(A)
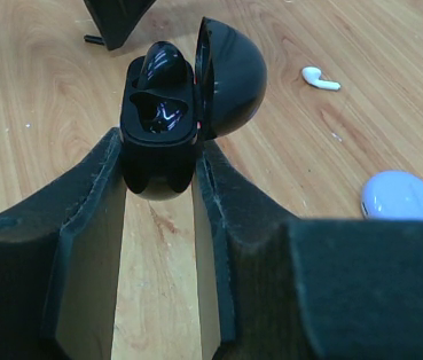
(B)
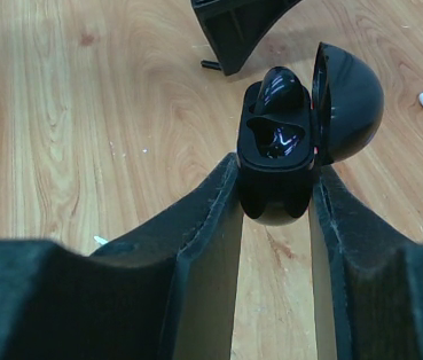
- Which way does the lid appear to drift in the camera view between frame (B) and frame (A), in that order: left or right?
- Left.
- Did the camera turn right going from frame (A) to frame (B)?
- No.
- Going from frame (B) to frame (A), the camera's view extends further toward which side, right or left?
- Right.
